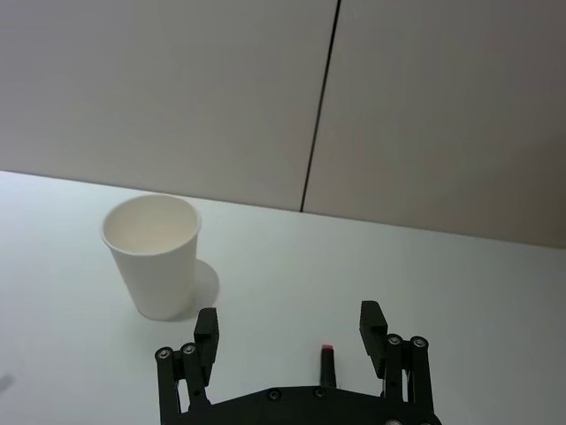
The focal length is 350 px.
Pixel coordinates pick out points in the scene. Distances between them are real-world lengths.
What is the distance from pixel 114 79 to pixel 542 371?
0.604 meters

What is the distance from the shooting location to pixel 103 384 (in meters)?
0.320

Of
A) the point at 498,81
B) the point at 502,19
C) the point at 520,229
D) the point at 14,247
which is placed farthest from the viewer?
the point at 520,229

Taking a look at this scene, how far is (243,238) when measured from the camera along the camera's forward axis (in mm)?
480

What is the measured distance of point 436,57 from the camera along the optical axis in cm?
38.4

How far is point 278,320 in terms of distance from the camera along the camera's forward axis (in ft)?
1.281

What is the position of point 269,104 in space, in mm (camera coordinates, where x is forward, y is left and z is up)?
(437, 13, 137)

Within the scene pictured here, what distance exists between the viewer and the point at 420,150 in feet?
1.492

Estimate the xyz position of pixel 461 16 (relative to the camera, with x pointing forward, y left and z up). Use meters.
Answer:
(0.356, -0.187, 0.203)

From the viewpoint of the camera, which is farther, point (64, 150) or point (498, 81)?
point (64, 150)

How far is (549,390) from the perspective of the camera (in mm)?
362

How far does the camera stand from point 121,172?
0.520 m

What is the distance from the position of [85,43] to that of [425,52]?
1.292 ft

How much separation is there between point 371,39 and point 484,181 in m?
0.251

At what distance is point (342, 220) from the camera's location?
0.533m

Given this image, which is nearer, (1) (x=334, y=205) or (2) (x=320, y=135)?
(2) (x=320, y=135)

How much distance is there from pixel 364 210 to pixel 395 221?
53 millimetres
